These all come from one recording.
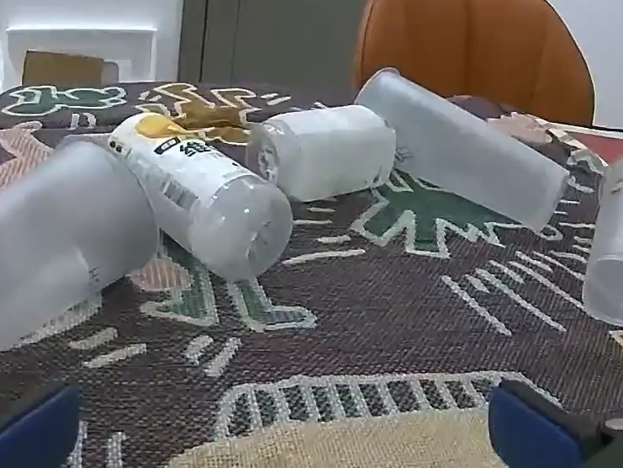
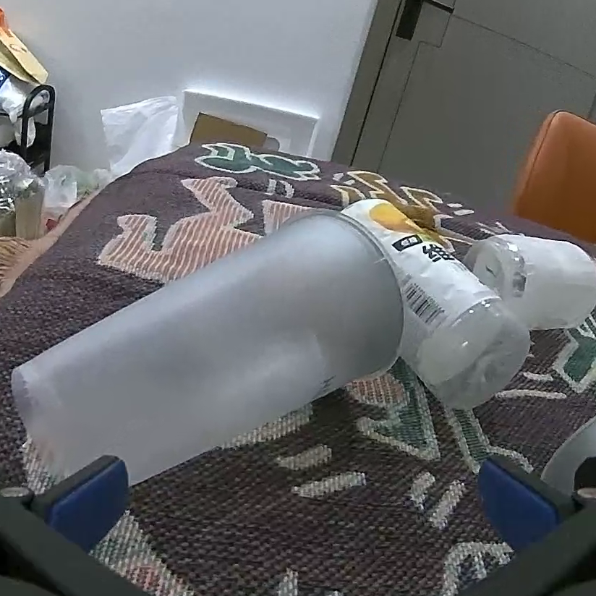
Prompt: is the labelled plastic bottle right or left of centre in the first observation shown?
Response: left

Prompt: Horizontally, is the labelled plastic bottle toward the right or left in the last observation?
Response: right

